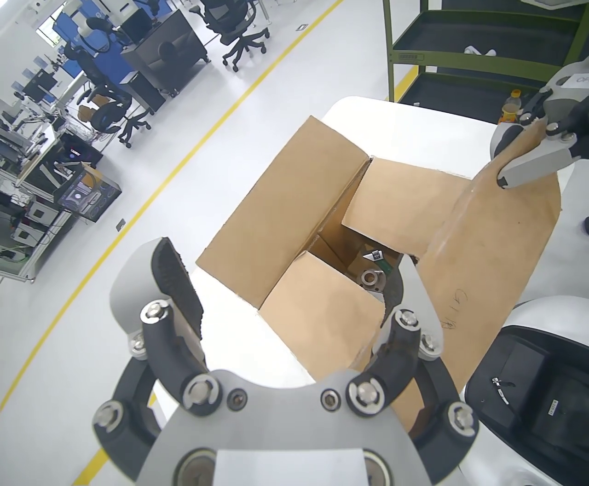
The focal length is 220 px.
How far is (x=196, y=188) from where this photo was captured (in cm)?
185.6

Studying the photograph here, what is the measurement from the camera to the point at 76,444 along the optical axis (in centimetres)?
125.9

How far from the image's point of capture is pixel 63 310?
1888mm

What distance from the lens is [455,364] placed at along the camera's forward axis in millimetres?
168

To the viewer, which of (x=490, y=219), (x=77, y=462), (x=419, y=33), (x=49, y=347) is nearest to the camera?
(x=490, y=219)

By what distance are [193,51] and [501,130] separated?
3838 millimetres

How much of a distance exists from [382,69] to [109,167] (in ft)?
10.971

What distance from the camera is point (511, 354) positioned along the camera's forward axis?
1.805 feet

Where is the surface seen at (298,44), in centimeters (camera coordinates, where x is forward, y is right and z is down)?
(222.2, 12.6, -213.8)

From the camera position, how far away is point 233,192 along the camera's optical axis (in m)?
1.653

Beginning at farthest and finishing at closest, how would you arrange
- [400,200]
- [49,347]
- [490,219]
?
[49,347], [400,200], [490,219]

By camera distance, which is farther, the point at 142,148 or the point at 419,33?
the point at 142,148

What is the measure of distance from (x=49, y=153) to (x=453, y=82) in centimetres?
356.7

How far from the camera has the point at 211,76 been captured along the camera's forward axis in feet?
8.929

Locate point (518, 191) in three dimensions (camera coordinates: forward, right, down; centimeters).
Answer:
(17.6, 20.1, -4.8)

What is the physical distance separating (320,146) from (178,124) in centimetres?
288.0

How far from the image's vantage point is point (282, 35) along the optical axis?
8.064ft

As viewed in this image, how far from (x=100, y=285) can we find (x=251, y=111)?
2.053 meters

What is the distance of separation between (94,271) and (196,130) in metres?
1.709

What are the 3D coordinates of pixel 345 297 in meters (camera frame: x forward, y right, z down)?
(0.275, 0.073, 0.064)

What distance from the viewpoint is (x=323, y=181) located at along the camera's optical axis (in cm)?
32.6

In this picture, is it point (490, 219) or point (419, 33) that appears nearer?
point (490, 219)

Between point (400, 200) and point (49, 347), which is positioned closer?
point (400, 200)
